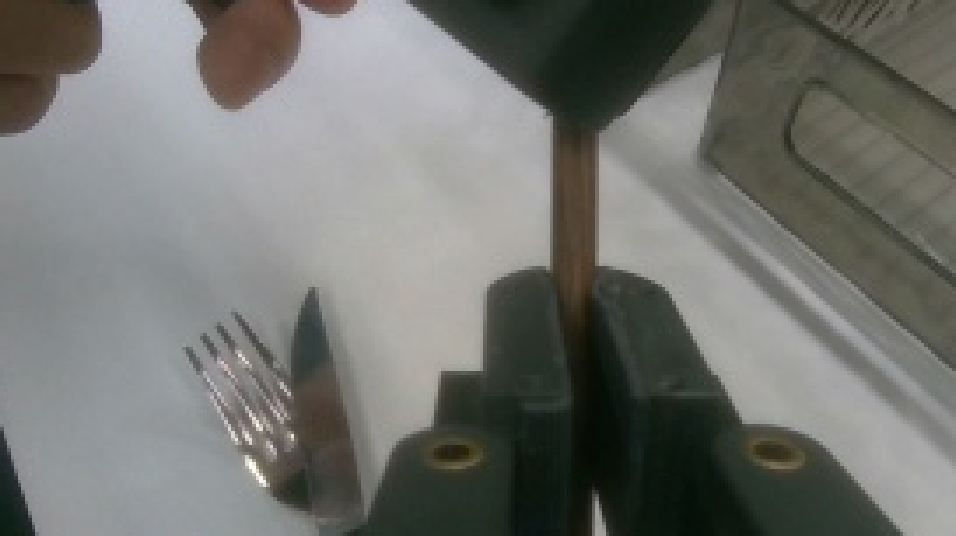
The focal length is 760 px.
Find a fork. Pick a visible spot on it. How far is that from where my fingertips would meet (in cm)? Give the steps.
Where the fingertips would meet: pixel (563, 321), depth ≈ 11.2 cm
Fork: pixel (250, 390), depth ≈ 23.0 cm
Forward = object depth − fingertip depth = 23.0 − 11.2 = 11.8 cm
Right of the fingertips ≈ -8.5 cm
Down from the fingertips ≈ 2.8 cm
Total distance = √(forward² + right² + down²) = √(11.8² + (-8.5)² + 2.8²) = 14.8 cm
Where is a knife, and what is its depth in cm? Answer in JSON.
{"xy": [320, 422], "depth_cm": 21.7}
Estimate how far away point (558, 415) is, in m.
0.068
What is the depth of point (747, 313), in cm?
24.5
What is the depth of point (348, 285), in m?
0.252
